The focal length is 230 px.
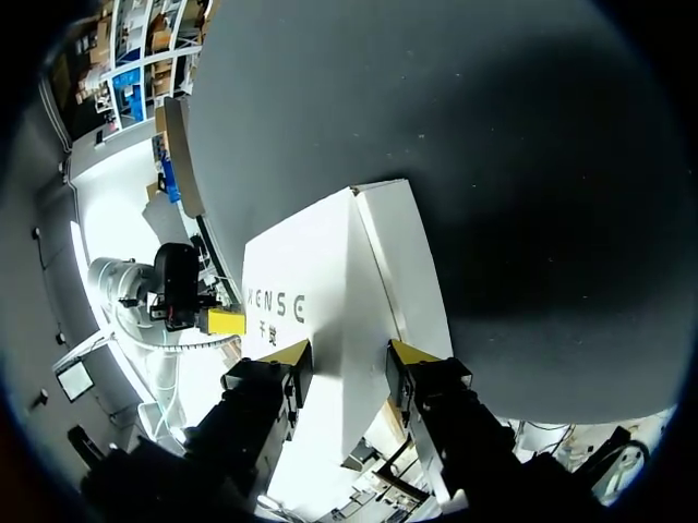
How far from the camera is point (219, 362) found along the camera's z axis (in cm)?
253.3

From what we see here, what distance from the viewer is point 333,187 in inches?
6.41

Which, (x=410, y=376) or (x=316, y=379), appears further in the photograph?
(x=316, y=379)

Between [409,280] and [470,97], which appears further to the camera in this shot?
[409,280]

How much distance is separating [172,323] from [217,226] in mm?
420

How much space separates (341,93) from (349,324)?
0.447 ft

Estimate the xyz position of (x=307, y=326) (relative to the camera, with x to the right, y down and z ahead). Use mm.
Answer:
(-23, 33, 114)

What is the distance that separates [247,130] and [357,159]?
0.184m

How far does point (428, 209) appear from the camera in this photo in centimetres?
11.6

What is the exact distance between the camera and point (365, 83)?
104 millimetres

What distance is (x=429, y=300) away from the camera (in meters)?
0.123

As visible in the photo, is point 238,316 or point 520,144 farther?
point 238,316

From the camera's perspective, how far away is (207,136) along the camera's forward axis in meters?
0.364

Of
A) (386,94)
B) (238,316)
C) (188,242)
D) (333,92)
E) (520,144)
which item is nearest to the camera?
(520,144)

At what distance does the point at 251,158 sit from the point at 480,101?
25.5 centimetres

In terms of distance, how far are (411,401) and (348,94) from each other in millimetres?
161

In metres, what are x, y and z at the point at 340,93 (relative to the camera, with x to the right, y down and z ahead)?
(-0.007, -0.108, 0.118)

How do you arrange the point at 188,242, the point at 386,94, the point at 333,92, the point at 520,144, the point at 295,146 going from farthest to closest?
the point at 188,242 > the point at 295,146 > the point at 333,92 > the point at 386,94 > the point at 520,144

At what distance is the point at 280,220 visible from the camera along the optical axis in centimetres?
24.5

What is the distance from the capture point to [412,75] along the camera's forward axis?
8.4 cm

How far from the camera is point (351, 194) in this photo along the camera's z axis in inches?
3.80

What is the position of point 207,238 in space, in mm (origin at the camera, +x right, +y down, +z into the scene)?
(-855, -143, 1171)

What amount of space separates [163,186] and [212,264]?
1324mm
